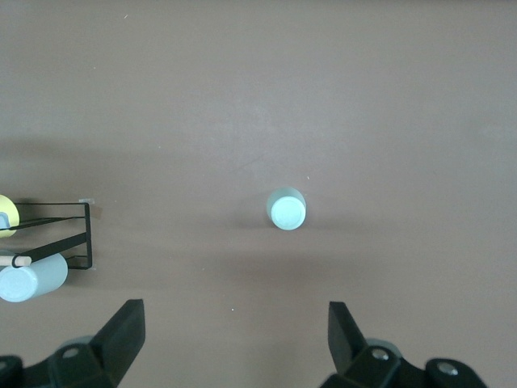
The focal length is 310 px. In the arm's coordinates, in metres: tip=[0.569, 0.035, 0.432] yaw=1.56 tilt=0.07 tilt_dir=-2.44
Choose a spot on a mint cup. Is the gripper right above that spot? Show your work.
Mint cup: at (286, 211)
Going straight down, the gripper lands at: (263, 212)
Gap right in the image ≈ 0.040 m
Gap up in the image ≈ 0.011 m
Image right, in the arm's axes = (cos(yaw), sin(yaw)) = (cos(1.56), sin(1.56)) = (0.011, 1.000)
Image up, in the arm's axes = (-sin(yaw), cos(yaw)) = (-1.000, 0.011)
Move = gap right × image right + gap up × image up = 0.040 × (0.011, 1.000) + 0.011 × (-1.000, 0.011) = (-0.011, 0.040) m
Target = tip + move = (0.569, 0.035) + (-0.011, 0.040) = (0.558, 0.075) m
Distance to move = √((-0.011)² + 0.040²) = 0.041 m
Lined up (within 0.02 m)? 0.041 ≥ 0.02, so no
